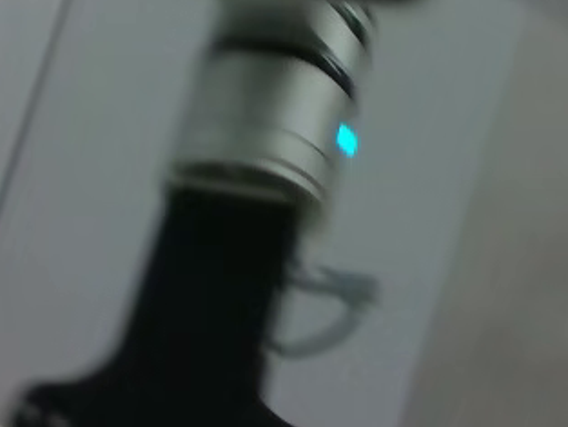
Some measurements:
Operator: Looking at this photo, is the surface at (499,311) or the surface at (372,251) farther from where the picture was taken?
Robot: the surface at (499,311)
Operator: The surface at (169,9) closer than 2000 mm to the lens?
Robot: yes
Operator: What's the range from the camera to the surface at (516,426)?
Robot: 1862 mm
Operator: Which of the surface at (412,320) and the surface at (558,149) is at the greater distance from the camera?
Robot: the surface at (558,149)
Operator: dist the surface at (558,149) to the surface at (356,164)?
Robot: 899 mm
